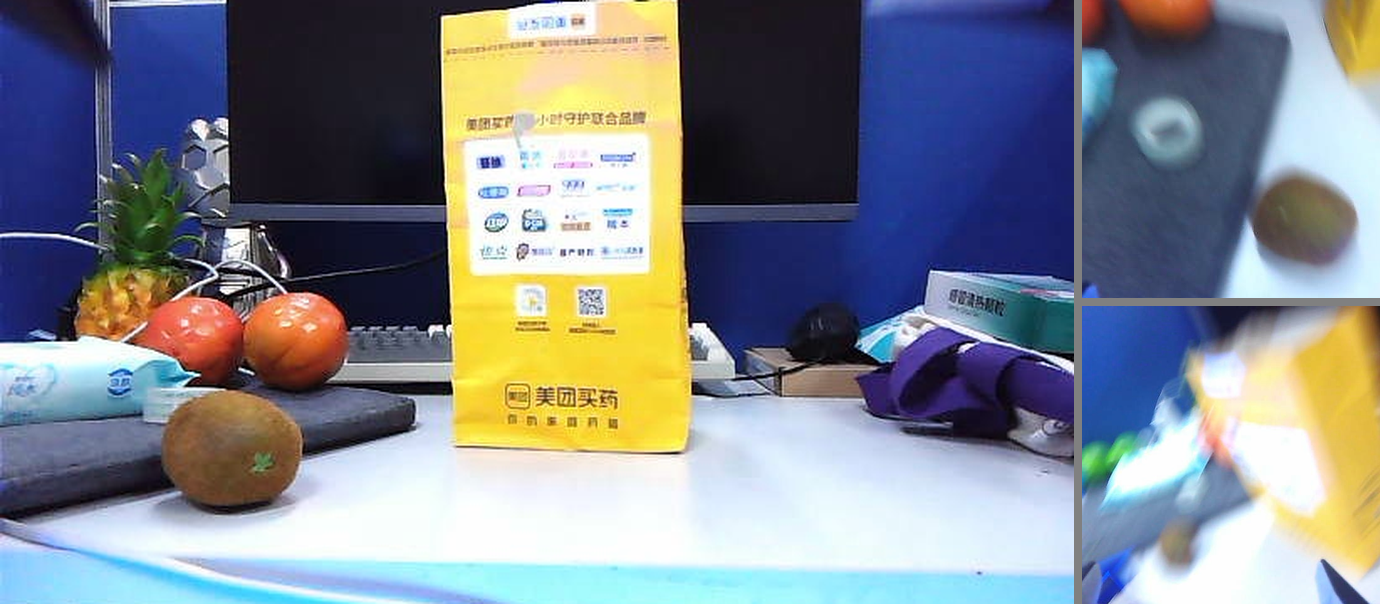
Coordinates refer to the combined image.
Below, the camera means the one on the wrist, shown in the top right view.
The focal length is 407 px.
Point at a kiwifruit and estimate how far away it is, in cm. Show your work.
Pixel: (1305, 216)
Edges: (1257, 200), (1351, 240)
Apparent size = √((1351 − 1257)² + (240 − 200)²) = 102 px
Real size ≈ 6.5 cm
Distance from the camera = focal length × real size ÷ apparent size = 407 × 6.5 ÷ 102 = 25.9 cm
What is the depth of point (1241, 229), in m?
0.293
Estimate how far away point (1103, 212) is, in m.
0.275
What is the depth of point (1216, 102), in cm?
33.0
